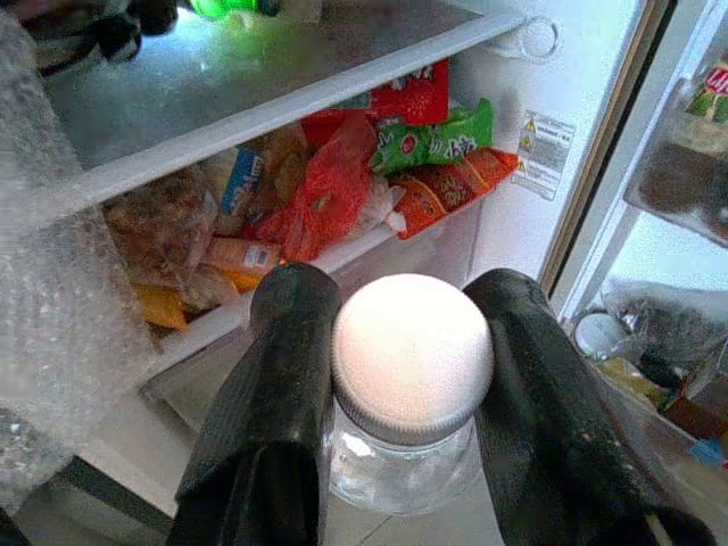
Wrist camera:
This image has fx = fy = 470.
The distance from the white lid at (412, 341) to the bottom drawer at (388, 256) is 23.2 inches.
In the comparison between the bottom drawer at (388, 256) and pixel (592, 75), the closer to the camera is pixel (592, 75).
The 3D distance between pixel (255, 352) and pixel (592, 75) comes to 23.2 inches.
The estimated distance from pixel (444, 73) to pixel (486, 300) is 21.1 inches.
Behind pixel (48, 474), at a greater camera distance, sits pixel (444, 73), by 11.4 inches.
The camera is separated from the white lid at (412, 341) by 3.0 inches.
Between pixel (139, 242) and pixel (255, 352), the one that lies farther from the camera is pixel (139, 242).
